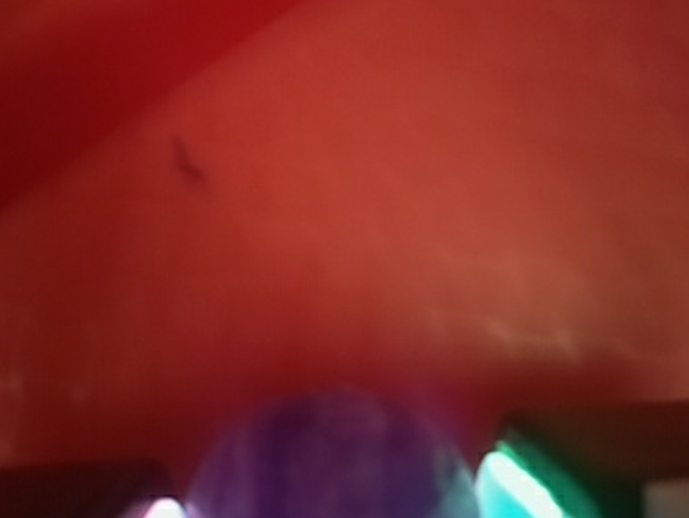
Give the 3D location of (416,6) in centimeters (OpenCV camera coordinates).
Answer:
(0.9, -3.1, 7.4)

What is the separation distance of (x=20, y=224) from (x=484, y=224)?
0.180 ft

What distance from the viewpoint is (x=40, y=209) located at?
68 mm

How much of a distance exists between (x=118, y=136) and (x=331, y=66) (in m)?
0.027

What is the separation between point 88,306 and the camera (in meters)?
0.067

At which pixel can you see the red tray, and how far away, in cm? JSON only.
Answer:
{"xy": [506, 172], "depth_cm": 7.1}

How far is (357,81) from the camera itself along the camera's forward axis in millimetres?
72

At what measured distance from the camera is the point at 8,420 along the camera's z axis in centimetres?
6.5

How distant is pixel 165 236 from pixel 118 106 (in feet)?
0.055

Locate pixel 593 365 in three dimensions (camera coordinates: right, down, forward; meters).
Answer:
(0.029, 0.012, 0.068)

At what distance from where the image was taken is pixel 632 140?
73 mm

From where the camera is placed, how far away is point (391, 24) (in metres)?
0.073

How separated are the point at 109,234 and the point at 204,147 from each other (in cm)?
1.5

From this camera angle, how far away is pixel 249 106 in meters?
0.071

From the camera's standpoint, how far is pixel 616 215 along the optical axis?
7.1 centimetres
